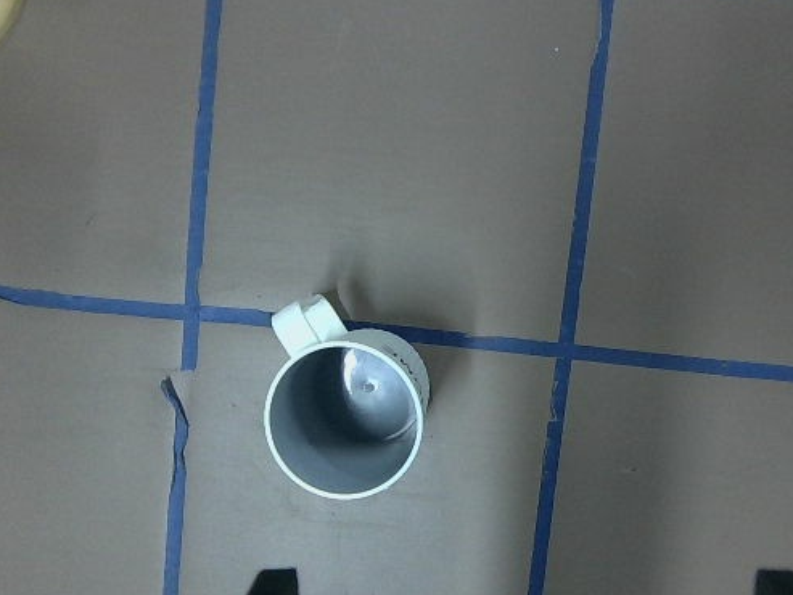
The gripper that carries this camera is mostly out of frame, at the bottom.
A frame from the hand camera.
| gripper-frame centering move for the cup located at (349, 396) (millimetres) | left: 87; down: 28 |
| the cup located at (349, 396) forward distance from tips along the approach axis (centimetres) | 31.7 |
